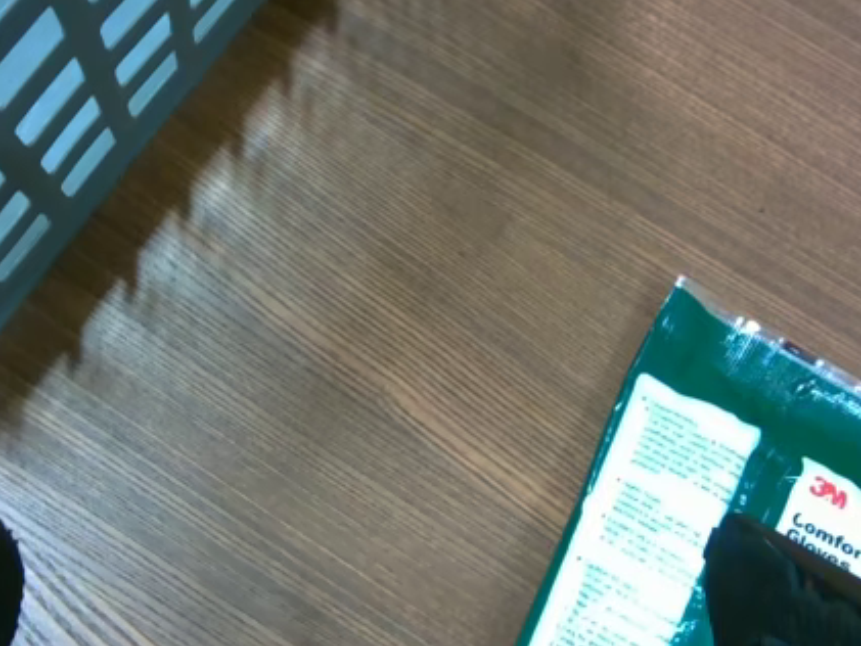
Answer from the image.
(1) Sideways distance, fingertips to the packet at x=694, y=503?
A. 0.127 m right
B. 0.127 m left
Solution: A
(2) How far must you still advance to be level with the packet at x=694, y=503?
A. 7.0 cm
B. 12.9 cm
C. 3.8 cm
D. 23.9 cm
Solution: B
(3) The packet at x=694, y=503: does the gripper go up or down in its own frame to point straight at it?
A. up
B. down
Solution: B
